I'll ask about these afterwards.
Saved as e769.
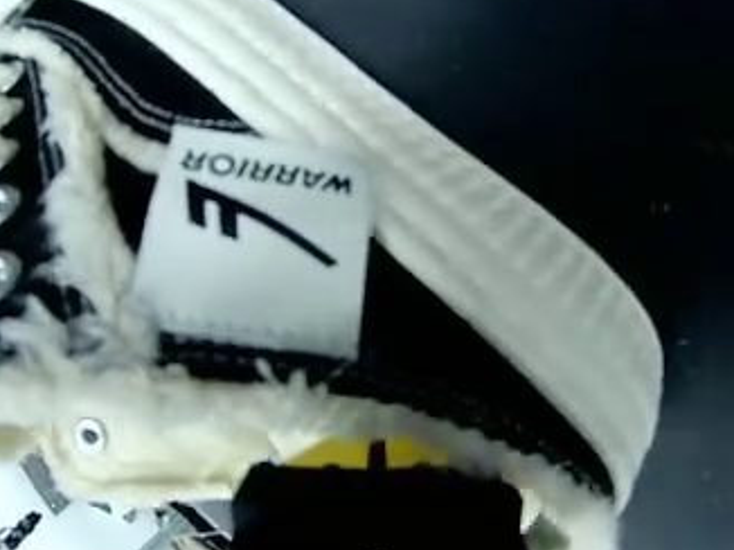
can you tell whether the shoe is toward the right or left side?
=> left
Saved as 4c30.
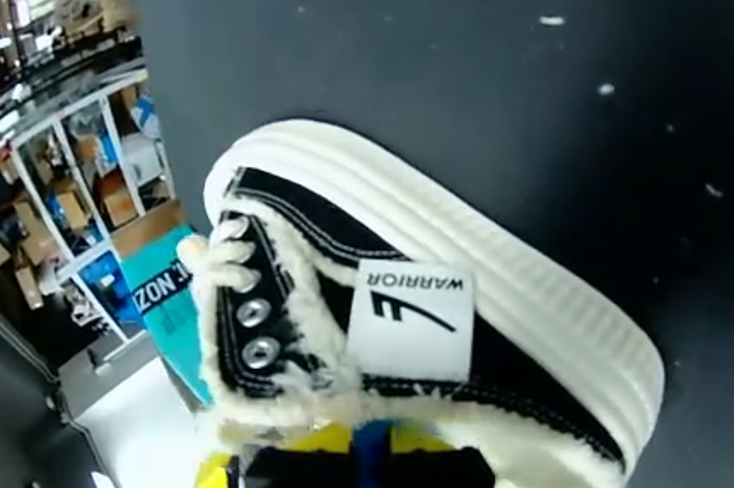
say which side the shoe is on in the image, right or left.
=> right
